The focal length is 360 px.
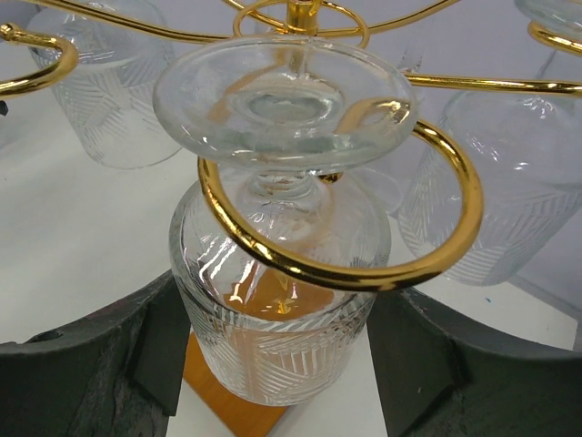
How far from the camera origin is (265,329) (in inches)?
3.74

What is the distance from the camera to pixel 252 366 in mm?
110

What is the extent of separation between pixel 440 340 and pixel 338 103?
0.058 metres

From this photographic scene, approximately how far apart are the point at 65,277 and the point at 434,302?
0.439 m

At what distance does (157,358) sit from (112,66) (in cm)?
14.4

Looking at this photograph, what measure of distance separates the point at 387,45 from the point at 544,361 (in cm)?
43.1

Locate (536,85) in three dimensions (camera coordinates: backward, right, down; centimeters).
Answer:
(-10.5, 7.3, -4.1)

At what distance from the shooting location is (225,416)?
0.320 m

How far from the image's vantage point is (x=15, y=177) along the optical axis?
0.502 m

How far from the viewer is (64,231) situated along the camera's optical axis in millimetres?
452

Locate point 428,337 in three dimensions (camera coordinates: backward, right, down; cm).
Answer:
(-8.3, 3.2, 2.7)

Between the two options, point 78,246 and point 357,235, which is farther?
point 78,246

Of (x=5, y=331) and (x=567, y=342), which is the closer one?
(x=5, y=331)

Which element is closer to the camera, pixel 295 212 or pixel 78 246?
pixel 295 212

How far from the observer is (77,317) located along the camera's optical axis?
38.6cm

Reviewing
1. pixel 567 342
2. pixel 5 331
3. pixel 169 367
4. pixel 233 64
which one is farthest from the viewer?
pixel 567 342

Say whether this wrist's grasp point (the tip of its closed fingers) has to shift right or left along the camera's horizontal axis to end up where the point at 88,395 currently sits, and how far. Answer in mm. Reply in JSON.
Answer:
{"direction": "left", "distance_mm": 34}

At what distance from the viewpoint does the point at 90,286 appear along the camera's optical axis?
408 mm

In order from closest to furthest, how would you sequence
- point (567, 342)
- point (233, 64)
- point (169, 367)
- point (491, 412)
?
1. point (491, 412)
2. point (233, 64)
3. point (169, 367)
4. point (567, 342)

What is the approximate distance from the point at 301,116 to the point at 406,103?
2.5 cm

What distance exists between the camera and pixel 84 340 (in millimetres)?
72

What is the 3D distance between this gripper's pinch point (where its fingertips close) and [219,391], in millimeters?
238

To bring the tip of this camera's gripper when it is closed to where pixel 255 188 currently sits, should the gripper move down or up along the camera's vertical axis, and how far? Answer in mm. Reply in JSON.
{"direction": "up", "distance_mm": 30}

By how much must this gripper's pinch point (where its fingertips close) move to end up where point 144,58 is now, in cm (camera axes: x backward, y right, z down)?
(-3.4, -7.2, -10.4)

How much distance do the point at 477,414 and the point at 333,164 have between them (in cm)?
5.4

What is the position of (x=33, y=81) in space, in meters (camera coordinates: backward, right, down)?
(-0.089, -0.065, -0.035)

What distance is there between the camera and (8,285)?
1.317 feet
